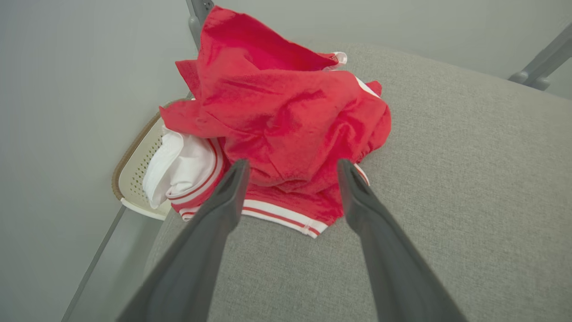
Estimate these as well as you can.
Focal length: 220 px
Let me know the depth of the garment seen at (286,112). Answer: roughly 17.5 centimeters
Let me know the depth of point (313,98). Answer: roughly 18.2 centimeters
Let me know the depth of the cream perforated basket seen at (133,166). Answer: roughly 50.2 centimeters
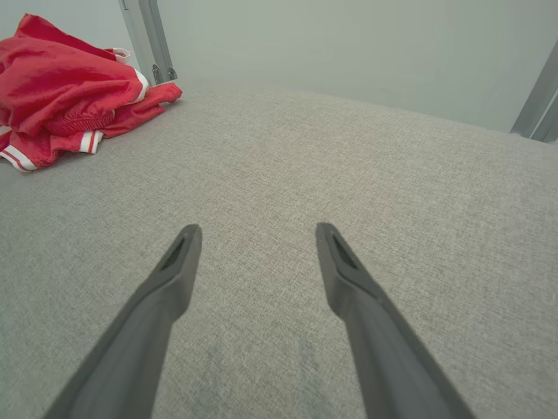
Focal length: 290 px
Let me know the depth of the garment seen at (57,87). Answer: roughly 30.0 centimeters
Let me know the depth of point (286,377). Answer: roughly 14.9 centimeters
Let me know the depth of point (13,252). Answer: roughly 22.1 centimeters
